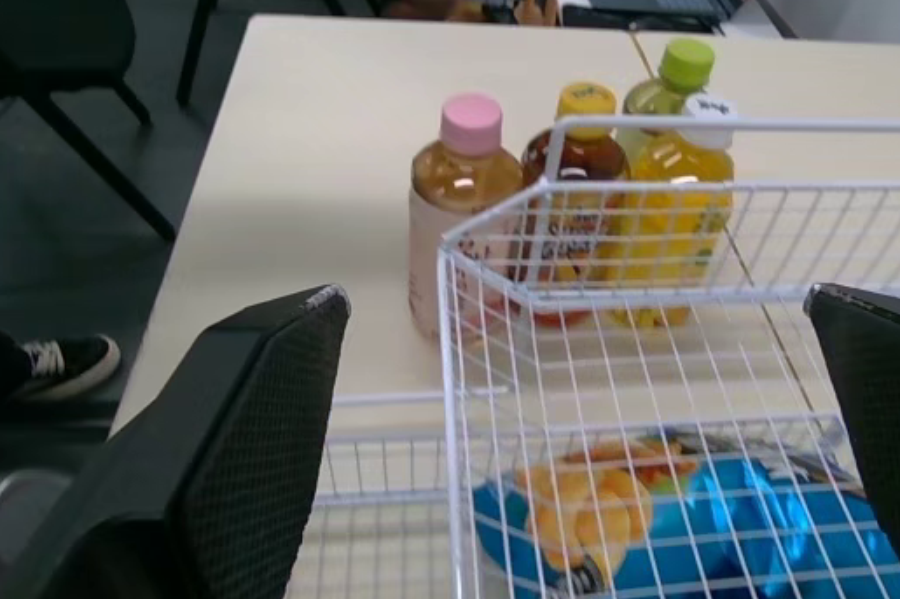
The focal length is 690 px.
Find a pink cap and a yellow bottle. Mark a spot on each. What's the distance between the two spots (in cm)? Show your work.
Pink cap: at (470, 116), depth: about 34.3 cm
Yellow bottle: at (670, 231), depth: about 34.3 cm
Offset in the image plane: about 11.6 cm
Depth offset = 34.3 - 34.3 = 0.0 cm
Total distance = sqrt(offset in the image plane^2 + depth offset^2) = sqrt(11.6^2 + 0.0^2) = 11.6 cm
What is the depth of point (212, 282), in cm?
44.1
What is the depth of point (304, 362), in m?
0.084
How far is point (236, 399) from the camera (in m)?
0.066
